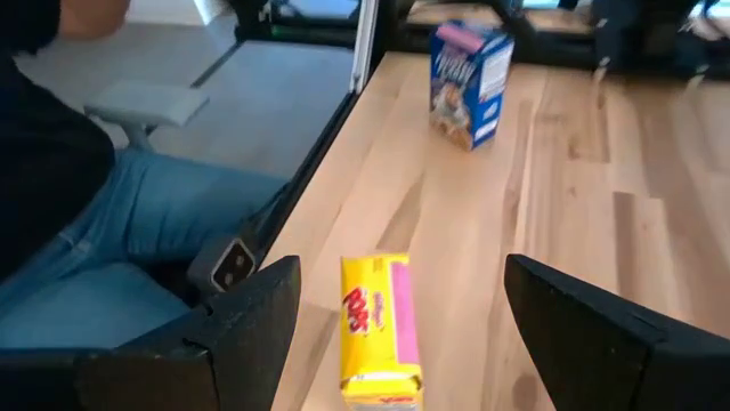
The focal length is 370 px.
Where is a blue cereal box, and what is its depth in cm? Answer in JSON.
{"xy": [472, 47], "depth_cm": 34.9}
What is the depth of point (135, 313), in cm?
51.6
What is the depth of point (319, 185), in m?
0.426
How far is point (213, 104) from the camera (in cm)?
202.3
